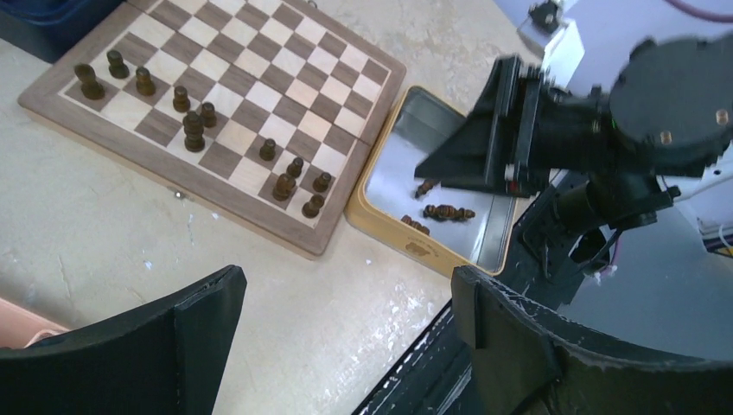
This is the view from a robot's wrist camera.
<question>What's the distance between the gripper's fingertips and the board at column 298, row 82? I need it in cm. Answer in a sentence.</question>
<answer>The board at column 298, row 82 is 32.7 cm away.</answer>
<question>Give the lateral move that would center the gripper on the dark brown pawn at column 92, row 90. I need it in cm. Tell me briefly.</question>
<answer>Estimate: 23.4 cm to the left.</answer>
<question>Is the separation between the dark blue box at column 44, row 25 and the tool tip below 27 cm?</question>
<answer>No.</answer>
